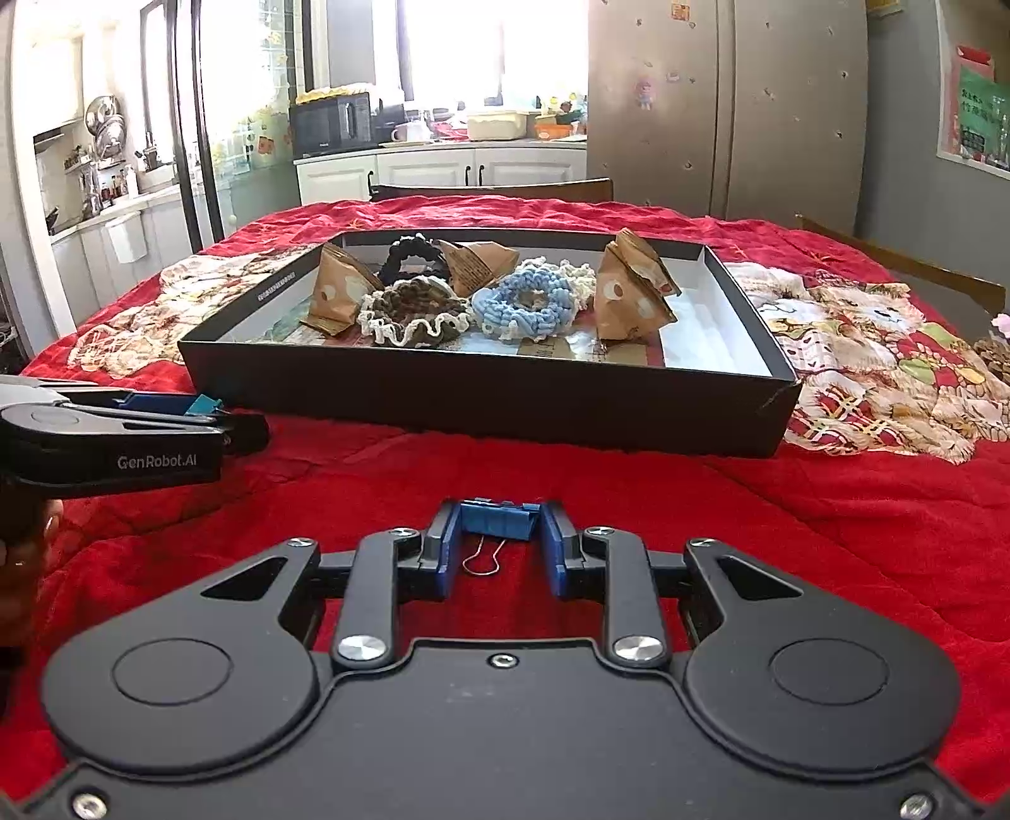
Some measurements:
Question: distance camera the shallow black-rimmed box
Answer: Approx. 0.176m.

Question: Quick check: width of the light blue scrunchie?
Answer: Approx. 0.057m.

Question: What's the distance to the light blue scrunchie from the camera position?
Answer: Approx. 0.272m.

